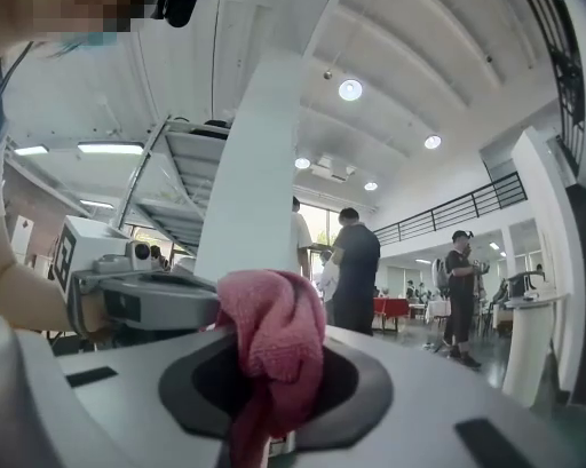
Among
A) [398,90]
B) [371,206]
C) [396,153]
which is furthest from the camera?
[371,206]

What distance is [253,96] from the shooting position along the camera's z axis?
672mm

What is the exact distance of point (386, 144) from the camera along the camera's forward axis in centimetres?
495.3

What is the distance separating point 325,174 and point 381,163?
6.904 feet

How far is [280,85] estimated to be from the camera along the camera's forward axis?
743 mm

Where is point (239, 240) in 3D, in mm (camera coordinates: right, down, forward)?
(-158, 20, 500)

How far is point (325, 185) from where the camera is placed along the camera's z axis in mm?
6531

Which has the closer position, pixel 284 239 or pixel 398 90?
pixel 284 239

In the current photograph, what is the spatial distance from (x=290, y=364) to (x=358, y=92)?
14.412 feet

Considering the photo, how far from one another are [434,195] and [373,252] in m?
5.111

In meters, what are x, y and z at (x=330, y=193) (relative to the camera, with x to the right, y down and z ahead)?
(1.514, -1.635, 6.885)

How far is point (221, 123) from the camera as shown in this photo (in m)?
0.817

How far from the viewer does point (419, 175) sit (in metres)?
5.148

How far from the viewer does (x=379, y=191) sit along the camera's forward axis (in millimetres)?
6672

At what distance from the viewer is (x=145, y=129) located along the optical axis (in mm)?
1657

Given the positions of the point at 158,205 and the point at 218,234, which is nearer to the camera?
the point at 218,234

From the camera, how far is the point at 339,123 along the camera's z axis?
176.86 inches

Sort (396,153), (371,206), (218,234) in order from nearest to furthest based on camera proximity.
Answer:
(218,234) < (396,153) < (371,206)

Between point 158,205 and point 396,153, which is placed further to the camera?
point 396,153

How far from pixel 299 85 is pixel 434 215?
18.958ft

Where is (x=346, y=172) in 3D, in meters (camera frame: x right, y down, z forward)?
(1.876, -2.184, 5.801)

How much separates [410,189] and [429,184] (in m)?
0.747

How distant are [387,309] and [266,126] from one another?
11.209ft
